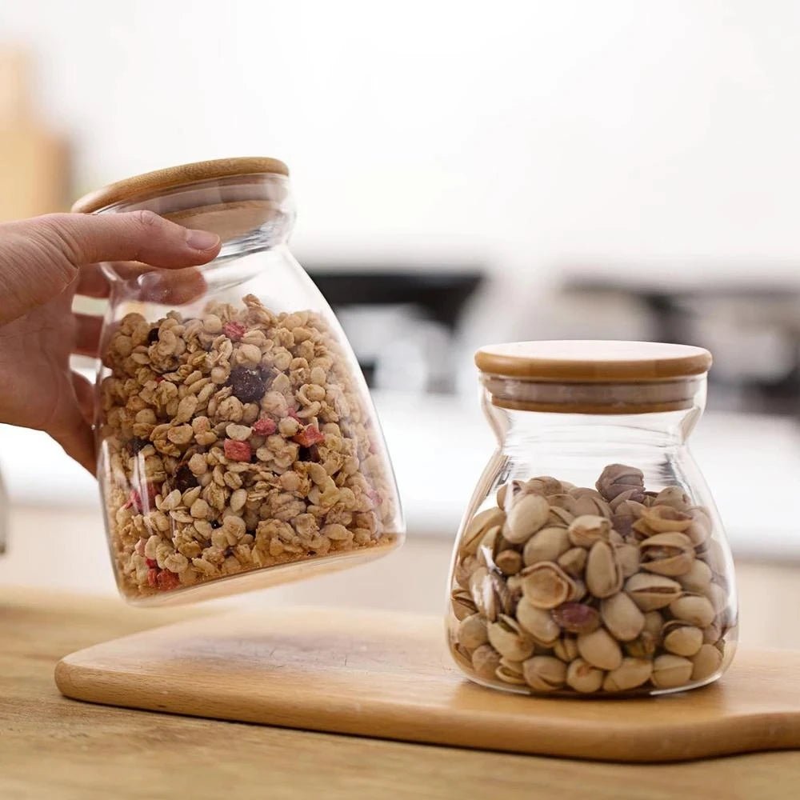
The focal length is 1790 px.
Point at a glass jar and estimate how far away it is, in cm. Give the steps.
Location: (230, 402)
Endpoints: (195, 165), (259, 587)
Size in the image = √((259 - 195)² + (587 - 165)²) = 427 px
Real size ≈ 16.5 cm
Depth = focal length · real size / size in the image = 1790 · 16.5 / 427 = 69.2 cm
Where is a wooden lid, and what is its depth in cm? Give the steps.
Location: (594, 361)
Endpoints: (475, 361), (710, 362)
Size in the image = √((710 - 475)² + (362 - 361)²) = 235 px
Real size ≈ 8.2 cm
Depth = focal length · real size / size in the image = 1790 · 8.2 / 235 = 62.5 cm
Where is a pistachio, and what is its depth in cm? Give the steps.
Location: (602, 570)
Endpoints: (599, 541), (606, 597)
Size in the image = √((606 - 599)² + (597 - 541)²) = 56 px
Real size ≈ 1.9 cm
Depth = focal length · real size / size in the image = 1790 · 1.9 / 56 = 60.7 cm
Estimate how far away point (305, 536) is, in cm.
67.4
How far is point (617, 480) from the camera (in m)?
0.63
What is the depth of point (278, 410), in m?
0.68
